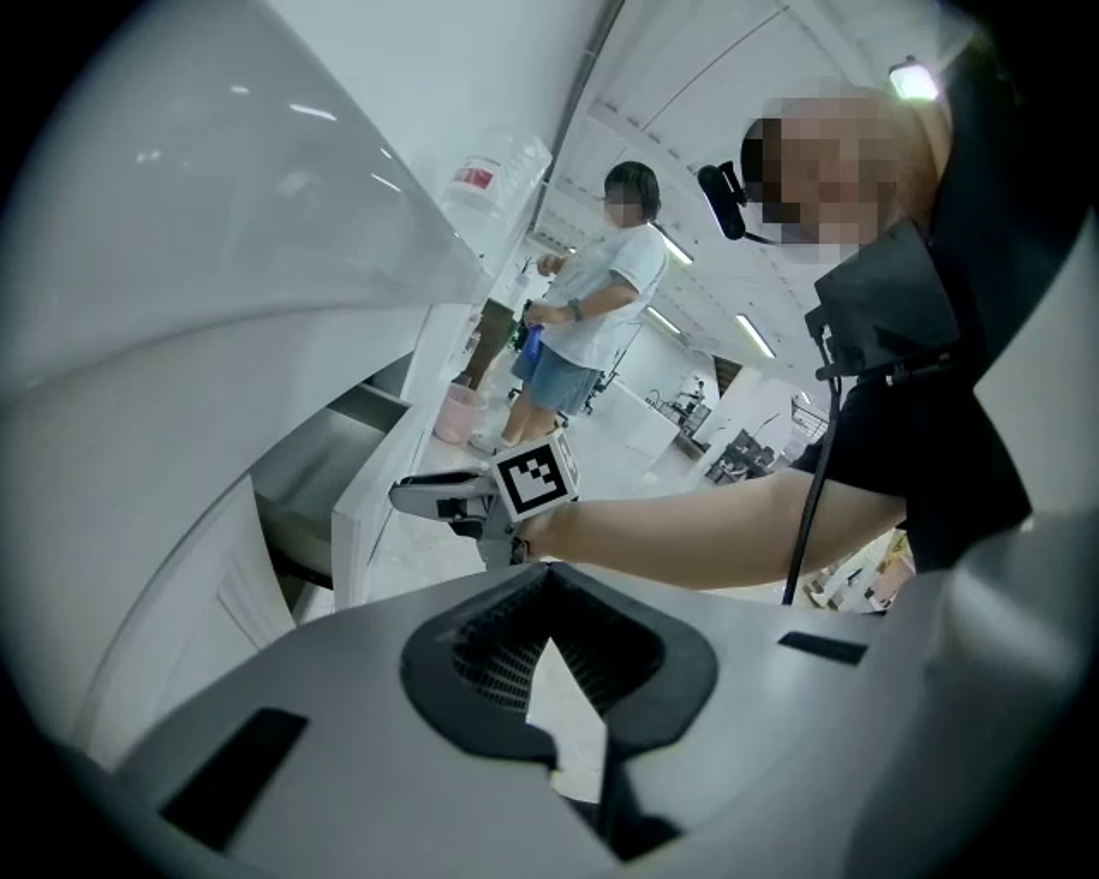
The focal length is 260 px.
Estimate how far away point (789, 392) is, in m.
4.683
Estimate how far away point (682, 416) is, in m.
5.672
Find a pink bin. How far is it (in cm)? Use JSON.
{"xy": [464, 407], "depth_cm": 126.5}
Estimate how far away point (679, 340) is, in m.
5.611
